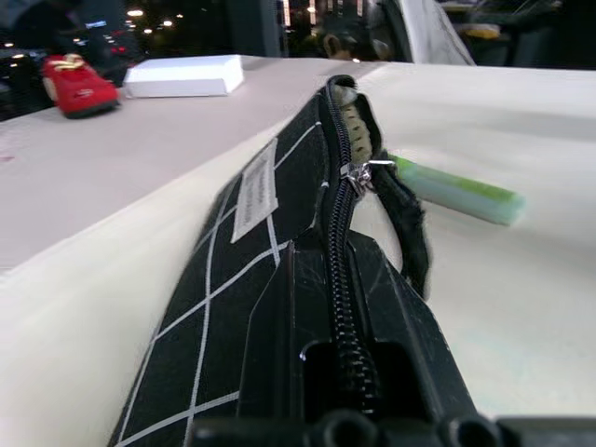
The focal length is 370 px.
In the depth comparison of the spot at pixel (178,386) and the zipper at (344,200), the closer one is the zipper at (344,200).
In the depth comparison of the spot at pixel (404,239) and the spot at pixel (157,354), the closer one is the spot at pixel (404,239).
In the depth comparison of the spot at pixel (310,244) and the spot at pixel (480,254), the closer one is the spot at pixel (310,244).
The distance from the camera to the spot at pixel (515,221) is 227 mm.
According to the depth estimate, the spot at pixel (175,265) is 218 mm from the camera.
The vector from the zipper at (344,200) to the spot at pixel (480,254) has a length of 142 mm.
